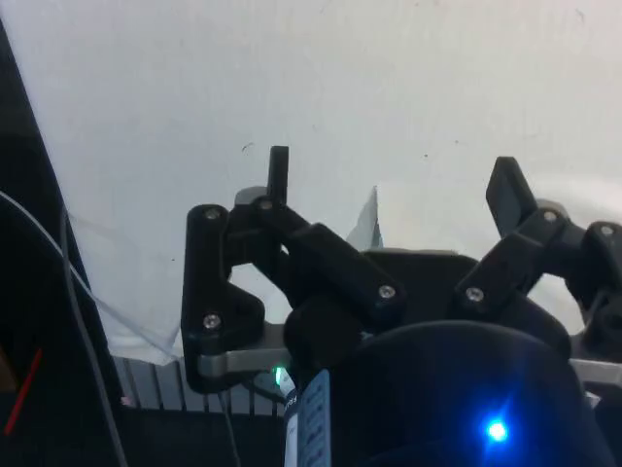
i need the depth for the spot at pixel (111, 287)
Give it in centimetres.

About 86.0cm.

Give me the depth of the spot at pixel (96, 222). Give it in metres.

The depth is 0.762m.

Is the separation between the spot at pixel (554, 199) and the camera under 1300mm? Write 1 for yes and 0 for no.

1

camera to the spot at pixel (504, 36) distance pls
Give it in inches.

22.0in or so.

